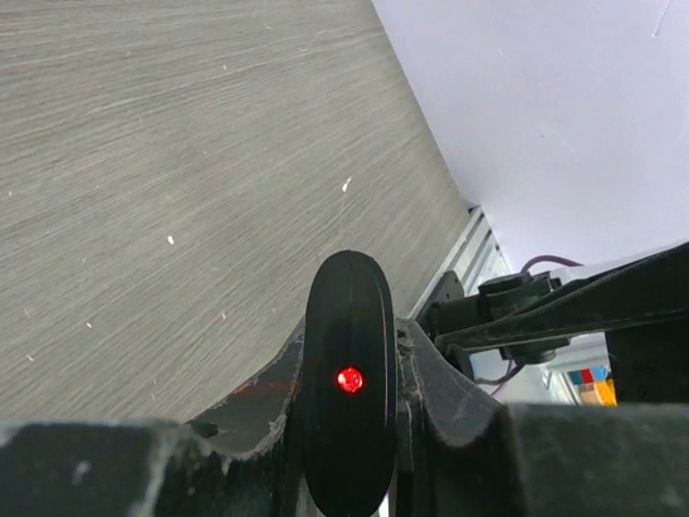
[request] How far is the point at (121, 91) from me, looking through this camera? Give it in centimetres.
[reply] Roughly 36.1 cm.
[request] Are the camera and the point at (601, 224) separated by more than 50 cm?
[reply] Yes
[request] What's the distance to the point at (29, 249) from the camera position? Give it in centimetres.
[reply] 28.6 cm, roughly.
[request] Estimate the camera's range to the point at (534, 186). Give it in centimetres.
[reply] That's 79.4 cm.
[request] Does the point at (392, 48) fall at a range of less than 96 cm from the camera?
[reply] Yes
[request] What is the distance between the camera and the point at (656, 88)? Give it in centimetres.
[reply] Roughly 67.7 cm.
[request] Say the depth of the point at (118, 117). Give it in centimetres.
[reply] About 35.4 cm.
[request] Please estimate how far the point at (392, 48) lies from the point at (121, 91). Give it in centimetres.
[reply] About 48.6 cm, straight-line.
